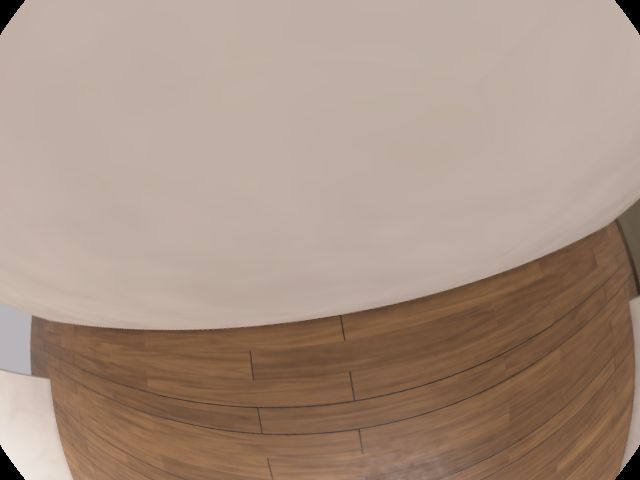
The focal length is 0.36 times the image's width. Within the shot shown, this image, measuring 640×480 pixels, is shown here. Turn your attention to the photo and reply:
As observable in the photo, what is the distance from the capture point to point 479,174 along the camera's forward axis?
0.17 meters

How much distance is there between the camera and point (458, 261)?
0.44 metres

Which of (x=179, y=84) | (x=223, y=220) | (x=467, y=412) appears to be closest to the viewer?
(x=179, y=84)

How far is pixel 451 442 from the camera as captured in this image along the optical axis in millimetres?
578

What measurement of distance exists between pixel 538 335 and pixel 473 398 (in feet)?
1.53

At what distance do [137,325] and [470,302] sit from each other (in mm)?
1548

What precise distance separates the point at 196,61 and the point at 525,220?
1.566ft

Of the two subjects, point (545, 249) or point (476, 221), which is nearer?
point (476, 221)

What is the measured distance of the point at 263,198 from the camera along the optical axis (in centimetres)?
16.5

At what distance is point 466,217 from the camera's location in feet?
0.80

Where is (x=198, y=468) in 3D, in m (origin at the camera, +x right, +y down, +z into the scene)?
(-0.611, 1.148, 0.614)

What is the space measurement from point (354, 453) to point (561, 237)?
1186 millimetres

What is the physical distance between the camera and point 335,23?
0.06 m

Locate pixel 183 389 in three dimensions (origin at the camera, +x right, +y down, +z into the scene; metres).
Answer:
(-0.669, 0.733, 0.814)

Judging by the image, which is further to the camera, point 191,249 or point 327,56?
point 191,249

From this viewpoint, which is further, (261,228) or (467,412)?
(467,412)

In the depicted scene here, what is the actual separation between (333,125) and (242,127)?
49 millimetres

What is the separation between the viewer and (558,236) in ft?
1.63

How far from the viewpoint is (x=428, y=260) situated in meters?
0.39

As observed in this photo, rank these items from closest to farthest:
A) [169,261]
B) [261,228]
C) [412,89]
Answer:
[412,89] < [261,228] < [169,261]

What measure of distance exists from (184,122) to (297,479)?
1.20 metres

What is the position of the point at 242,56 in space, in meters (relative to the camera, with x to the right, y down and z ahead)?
(-0.033, -0.078, 0.071)

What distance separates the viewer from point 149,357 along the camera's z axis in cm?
89.4
